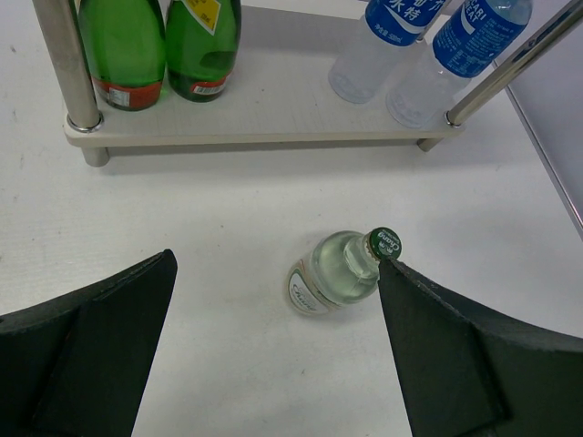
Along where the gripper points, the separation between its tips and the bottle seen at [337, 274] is 3 inches.
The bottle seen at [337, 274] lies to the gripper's right.
